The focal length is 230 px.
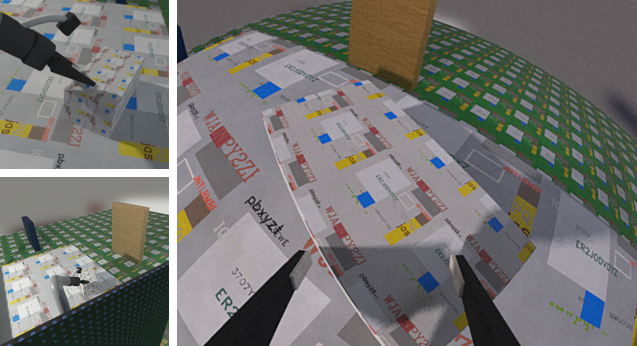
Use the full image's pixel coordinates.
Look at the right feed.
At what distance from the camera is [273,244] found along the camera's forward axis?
0.642ft

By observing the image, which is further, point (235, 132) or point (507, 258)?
point (235, 132)

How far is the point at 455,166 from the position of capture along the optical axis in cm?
17.3

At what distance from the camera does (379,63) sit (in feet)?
6.160

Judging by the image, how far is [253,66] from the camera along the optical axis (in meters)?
0.399

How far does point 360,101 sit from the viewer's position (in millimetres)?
204

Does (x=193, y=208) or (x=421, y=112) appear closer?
(x=193, y=208)

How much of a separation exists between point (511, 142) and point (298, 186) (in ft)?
6.033

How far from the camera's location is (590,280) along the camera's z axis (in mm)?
221

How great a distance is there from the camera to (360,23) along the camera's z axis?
1.693 metres

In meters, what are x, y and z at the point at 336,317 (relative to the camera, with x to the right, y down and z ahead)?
(-0.062, 0.128, 0.167)

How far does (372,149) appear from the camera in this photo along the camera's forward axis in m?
0.169

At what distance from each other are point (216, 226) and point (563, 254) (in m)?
0.430

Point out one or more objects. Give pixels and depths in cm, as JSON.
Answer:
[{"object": "box", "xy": [390, 212], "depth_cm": 13.9}]

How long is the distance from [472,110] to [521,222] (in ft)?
5.817

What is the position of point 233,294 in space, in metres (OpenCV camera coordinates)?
(-0.166, 0.117, 0.152)

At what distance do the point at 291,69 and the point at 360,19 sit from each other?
5.599ft

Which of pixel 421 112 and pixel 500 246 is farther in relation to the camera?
pixel 421 112
